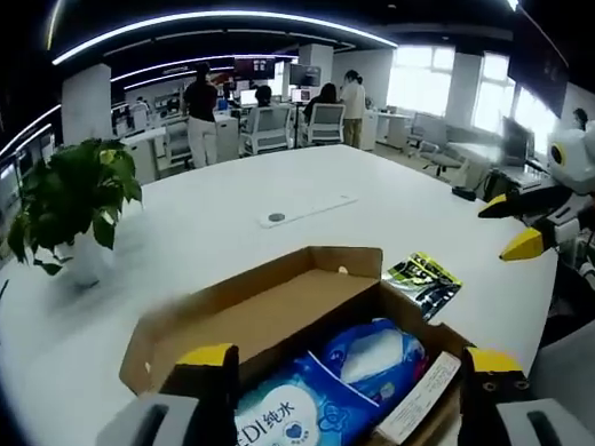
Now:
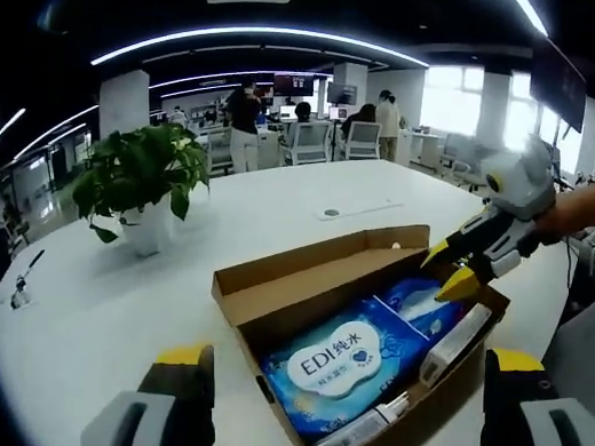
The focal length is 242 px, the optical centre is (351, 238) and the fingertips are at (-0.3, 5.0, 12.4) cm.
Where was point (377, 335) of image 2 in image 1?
[314, 403]
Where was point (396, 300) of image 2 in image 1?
[338, 353]
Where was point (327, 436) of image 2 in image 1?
out of view
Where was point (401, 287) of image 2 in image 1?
[342, 338]
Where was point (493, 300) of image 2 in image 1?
[462, 349]
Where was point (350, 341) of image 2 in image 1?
[282, 412]
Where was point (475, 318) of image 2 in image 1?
[438, 375]
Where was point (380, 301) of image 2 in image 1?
[316, 360]
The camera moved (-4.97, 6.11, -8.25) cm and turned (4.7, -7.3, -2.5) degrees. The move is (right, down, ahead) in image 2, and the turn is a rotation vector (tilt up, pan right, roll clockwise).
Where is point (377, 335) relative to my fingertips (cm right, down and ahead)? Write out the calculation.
In image 1: (314, 403)
Lens distortion: too large to triangulate
Depth ≈ 26.2 cm
Right of the camera ≈ 3.0 cm
Down from the camera ≈ 11.2 cm
From the fingertips = (right, down, depth) - fingertips = (3.0, 11.2, 26.2) - (-0.3, 5.0, 12.4) = (3.3, 6.2, 13.8) cm
Is that point where the fingertips would close? no
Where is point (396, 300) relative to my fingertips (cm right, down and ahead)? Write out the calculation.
In image 1: (338, 353)
Lens distortion: too large to triangulate
Depth ≈ 30.7 cm
Right of the camera ≈ 6.0 cm
Down from the camera ≈ 8.1 cm
From the fingertips = (right, down, depth) - fingertips = (6.0, 8.1, 30.7) - (-0.3, 5.0, 12.4) = (6.3, 3.1, 18.3) cm
Is that point where the fingertips would close? no
